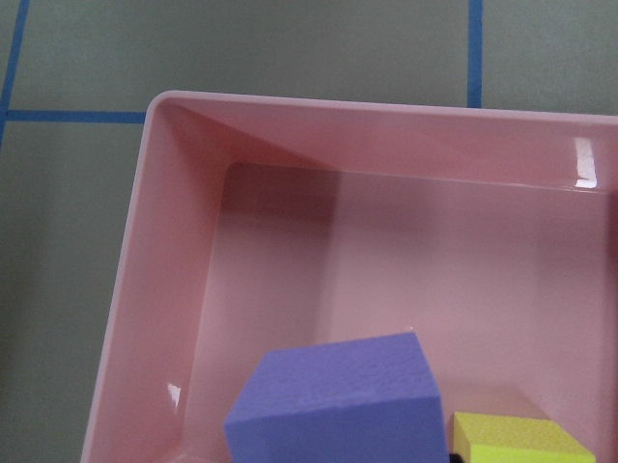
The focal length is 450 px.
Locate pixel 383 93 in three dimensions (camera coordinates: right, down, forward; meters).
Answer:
(0.057, -0.104, 0.339)

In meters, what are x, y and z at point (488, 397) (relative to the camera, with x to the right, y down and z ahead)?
(0.118, 0.111, 0.293)

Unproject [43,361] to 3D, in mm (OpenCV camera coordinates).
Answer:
(-213, 106, 356)

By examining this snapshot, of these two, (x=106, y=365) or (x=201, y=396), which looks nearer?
(x=106, y=365)

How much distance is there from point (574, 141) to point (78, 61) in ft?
1.284

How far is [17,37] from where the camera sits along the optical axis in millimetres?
408

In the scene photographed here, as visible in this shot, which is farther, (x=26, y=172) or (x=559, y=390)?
(x=26, y=172)

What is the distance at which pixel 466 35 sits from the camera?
0.334m

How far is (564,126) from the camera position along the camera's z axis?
22.1 centimetres

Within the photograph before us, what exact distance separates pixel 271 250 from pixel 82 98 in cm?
21.9

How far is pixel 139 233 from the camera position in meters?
0.254

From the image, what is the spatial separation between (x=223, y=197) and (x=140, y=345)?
129mm

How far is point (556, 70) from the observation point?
12.55 inches

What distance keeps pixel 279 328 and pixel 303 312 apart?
0.070 feet

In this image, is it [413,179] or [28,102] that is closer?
[413,179]

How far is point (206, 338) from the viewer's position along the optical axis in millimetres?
332

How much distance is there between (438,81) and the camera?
33.3 centimetres

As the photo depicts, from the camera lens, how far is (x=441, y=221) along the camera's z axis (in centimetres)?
31.4

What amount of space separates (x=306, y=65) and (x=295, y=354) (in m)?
0.268

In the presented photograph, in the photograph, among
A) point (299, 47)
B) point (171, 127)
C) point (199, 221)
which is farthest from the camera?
point (299, 47)

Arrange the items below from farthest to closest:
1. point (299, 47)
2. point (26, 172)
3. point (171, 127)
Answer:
point (26, 172), point (299, 47), point (171, 127)

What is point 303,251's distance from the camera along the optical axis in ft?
1.078

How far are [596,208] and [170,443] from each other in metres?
0.333
